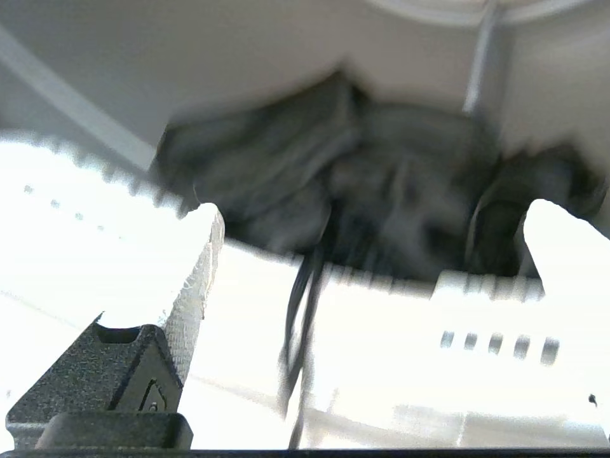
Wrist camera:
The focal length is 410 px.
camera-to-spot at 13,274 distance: 18.3cm
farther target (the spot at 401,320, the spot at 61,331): the spot at 61,331
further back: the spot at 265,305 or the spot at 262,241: the spot at 262,241
